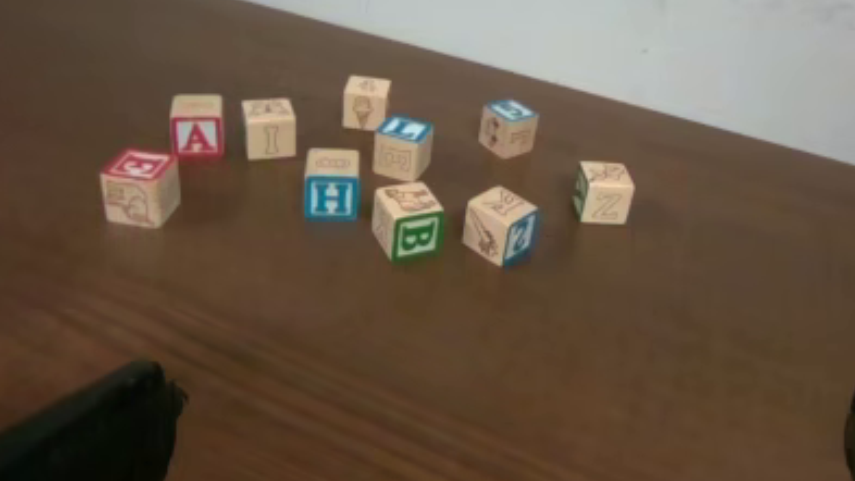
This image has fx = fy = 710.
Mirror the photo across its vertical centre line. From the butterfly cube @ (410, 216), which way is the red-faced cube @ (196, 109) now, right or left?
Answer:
Right
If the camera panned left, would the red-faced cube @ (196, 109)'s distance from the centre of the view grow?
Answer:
No
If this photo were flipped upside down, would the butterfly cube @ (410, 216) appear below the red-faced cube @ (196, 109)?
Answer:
No
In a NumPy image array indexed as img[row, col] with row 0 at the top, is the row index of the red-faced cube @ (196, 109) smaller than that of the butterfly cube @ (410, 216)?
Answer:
Yes
